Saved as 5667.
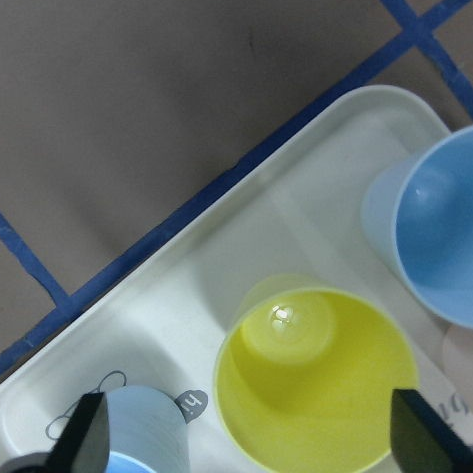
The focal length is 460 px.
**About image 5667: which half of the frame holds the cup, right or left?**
right

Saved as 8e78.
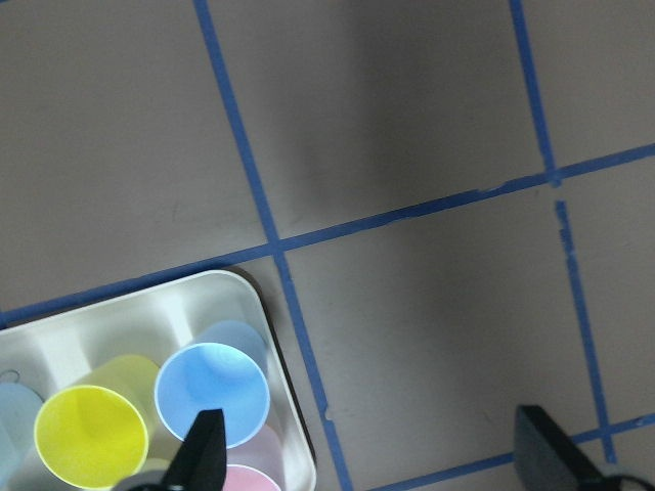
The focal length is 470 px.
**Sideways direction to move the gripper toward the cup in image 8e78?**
left

